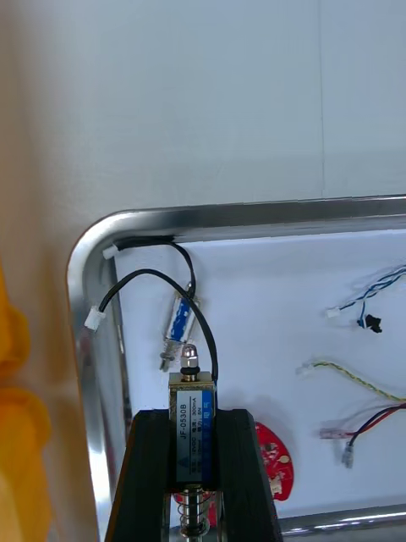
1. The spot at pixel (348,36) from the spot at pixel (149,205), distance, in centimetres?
15.8 cm or so.
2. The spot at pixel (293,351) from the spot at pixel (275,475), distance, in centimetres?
8.5 cm or so.
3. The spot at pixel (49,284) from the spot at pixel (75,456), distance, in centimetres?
12.3 cm or so.
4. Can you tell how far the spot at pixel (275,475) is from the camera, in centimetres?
The depth is 22.5 cm.
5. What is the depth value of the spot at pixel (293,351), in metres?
Approximately 0.226 m.
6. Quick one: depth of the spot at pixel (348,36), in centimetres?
It's 19.9 cm away.
